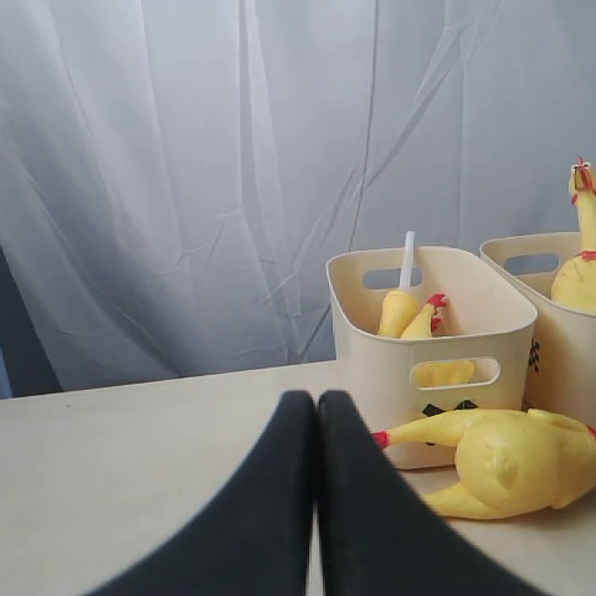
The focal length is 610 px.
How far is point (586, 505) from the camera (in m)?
0.530
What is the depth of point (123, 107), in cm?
80.1
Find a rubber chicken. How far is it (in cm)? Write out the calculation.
Position in the image: (524, 462)
Edge pixels: (501, 410), (501, 518)
Span in pixels = 518 - 410 = 108 px
True span ≈ 8.5 cm
Depth = focal length * true span / span in pixels = 610 * 8.5 / 108 = 48.0 cm
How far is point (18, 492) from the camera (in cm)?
57.8
